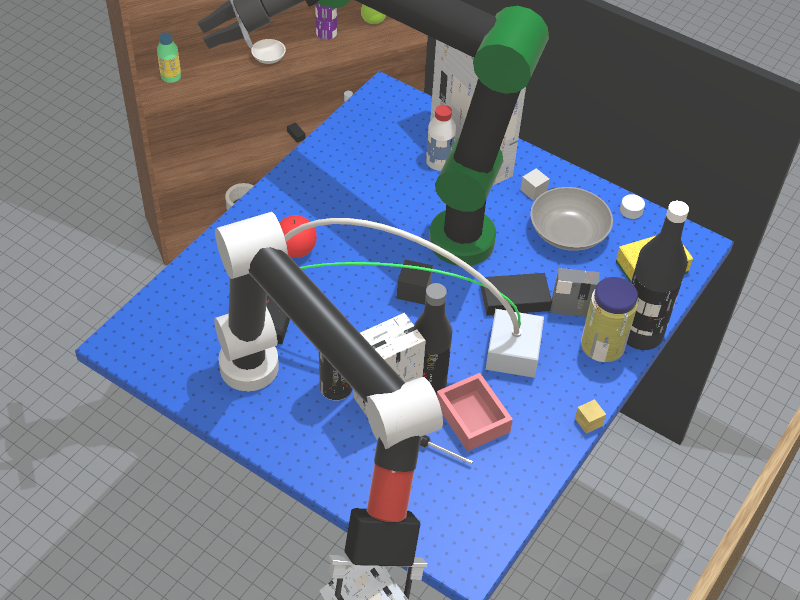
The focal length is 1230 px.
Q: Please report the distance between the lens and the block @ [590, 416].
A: About 1.92 m
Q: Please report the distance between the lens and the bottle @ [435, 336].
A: About 1.85 m
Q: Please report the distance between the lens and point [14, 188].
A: About 3.48 m
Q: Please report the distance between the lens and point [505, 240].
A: About 2.19 m
